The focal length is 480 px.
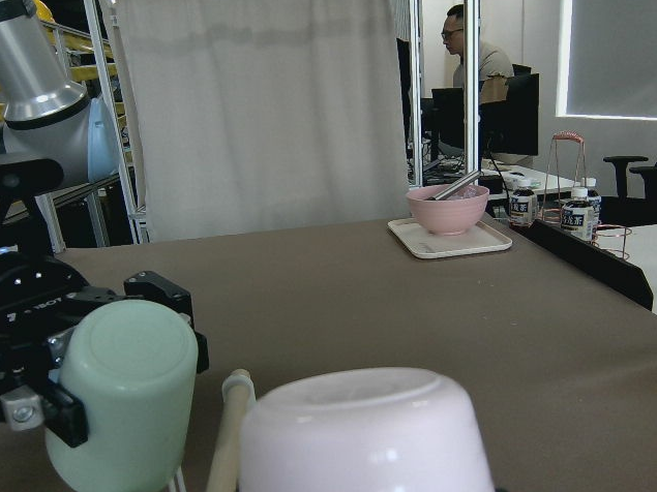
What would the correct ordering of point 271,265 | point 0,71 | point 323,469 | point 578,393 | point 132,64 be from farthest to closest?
point 132,64
point 271,265
point 0,71
point 578,393
point 323,469

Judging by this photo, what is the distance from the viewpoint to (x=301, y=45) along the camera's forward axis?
5.911 feet

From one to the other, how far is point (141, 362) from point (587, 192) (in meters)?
1.011

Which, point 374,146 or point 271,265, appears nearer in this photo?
point 271,265

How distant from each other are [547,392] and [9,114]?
745mm

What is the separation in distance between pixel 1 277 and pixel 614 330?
0.707 metres

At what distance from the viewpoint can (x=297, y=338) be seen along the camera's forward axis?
2.380ft

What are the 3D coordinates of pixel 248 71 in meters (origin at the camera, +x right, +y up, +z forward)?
(-0.302, 0.661, 1.810)

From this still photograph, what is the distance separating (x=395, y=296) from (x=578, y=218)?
458 millimetres

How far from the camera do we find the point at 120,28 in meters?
1.742

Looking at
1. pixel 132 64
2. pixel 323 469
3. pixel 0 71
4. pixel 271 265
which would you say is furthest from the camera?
pixel 132 64

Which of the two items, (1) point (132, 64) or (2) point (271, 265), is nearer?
(2) point (271, 265)

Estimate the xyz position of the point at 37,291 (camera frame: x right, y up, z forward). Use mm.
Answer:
(-175, -28, 288)

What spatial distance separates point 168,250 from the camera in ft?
4.121

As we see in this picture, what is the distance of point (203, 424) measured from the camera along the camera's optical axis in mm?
548

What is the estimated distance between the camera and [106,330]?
0.253m

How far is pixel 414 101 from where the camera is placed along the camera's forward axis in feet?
6.210

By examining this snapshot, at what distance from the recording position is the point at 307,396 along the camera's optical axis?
0.105 m

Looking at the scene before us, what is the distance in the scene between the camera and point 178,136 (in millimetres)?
1835

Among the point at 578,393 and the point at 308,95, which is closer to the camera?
the point at 578,393

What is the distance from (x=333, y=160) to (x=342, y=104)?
0.714 ft

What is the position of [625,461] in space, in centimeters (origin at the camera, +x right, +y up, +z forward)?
(27.3, -19.8, 43.8)

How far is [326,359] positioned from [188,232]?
1.402 meters
